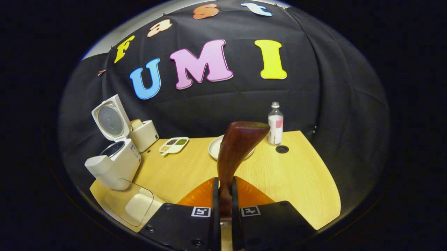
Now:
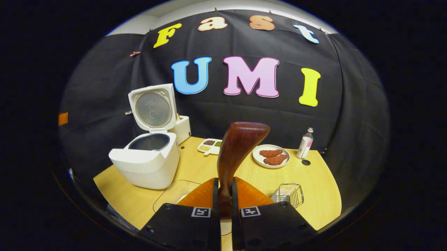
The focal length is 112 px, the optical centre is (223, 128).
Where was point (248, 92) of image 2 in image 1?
[199, 80]
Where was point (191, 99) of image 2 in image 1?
[152, 103]
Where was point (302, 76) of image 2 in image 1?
[257, 49]
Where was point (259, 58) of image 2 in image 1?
[203, 43]
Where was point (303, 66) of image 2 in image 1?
[257, 38]
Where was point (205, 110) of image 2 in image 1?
[165, 110]
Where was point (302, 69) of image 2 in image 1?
[256, 42]
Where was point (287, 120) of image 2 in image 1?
[253, 101]
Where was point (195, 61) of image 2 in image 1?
[147, 65]
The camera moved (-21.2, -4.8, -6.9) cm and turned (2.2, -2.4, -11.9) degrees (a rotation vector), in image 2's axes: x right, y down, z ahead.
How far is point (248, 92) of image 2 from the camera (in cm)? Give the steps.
Match in image 1: (199, 80)
Lens distortion: too large to triangulate
Depth by eye ≈ 67.2 cm
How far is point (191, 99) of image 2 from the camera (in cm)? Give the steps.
Match in image 1: (152, 103)
Lens distortion: too large to triangulate
Depth by eye ≈ 78.9 cm
